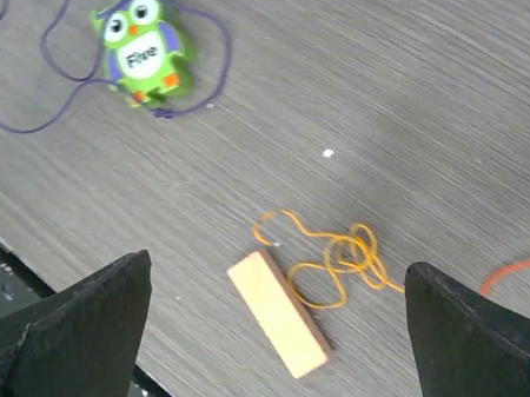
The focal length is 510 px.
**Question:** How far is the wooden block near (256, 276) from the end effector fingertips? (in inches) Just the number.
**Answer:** 6.0

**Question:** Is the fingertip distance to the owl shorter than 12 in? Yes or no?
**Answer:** Yes.

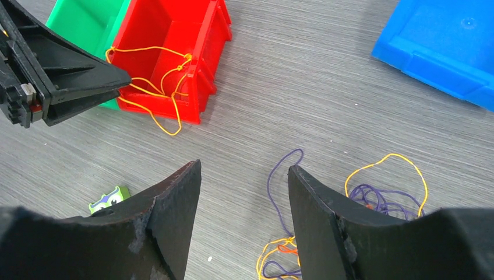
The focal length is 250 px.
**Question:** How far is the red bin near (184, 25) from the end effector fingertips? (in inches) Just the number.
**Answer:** 13.1

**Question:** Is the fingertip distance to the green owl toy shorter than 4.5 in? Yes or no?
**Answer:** No.

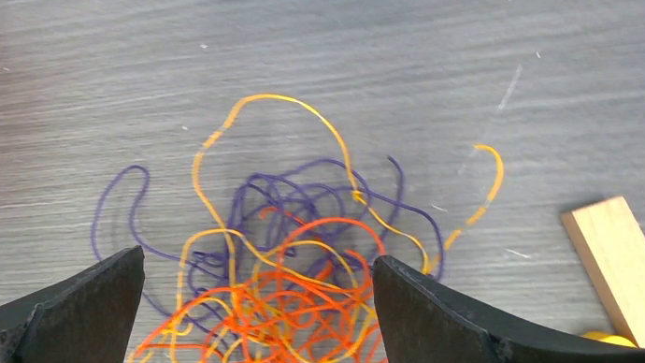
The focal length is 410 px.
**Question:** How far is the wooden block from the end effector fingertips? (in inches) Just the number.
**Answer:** 7.2

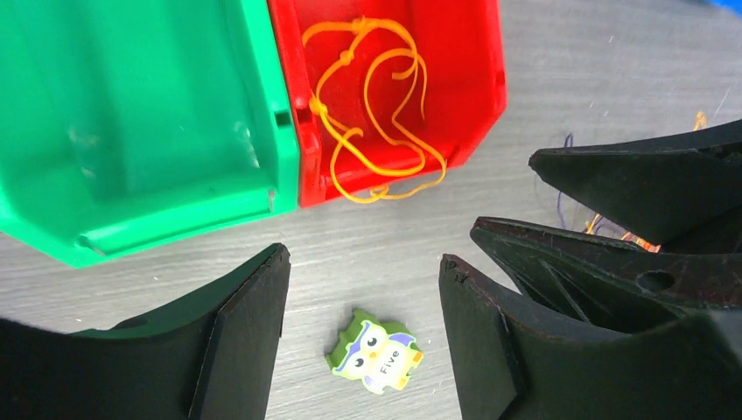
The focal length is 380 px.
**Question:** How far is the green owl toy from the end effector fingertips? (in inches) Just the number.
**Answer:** 6.8

